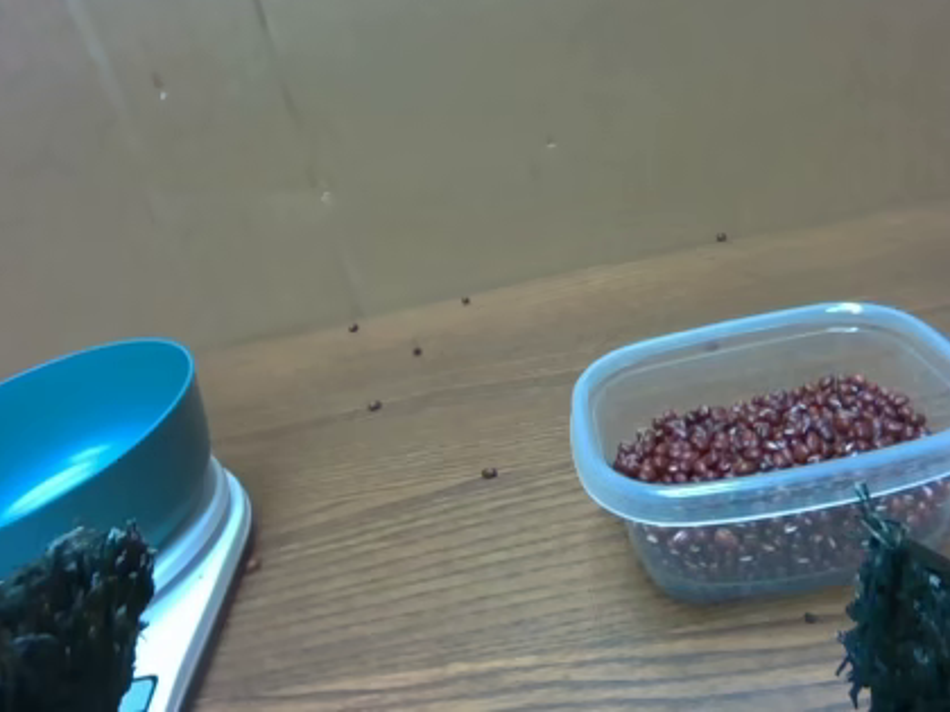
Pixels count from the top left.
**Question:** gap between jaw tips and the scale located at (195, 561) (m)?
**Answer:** 0.318

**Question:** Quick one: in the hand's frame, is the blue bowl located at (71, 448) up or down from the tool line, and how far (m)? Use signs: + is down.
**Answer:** 0.185

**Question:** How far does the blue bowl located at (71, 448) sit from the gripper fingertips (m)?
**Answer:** 0.423

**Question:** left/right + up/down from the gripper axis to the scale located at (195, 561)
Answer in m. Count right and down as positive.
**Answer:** [-0.155, 0.193]

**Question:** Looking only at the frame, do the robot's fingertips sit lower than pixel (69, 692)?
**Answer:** no

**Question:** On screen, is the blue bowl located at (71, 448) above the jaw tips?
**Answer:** yes

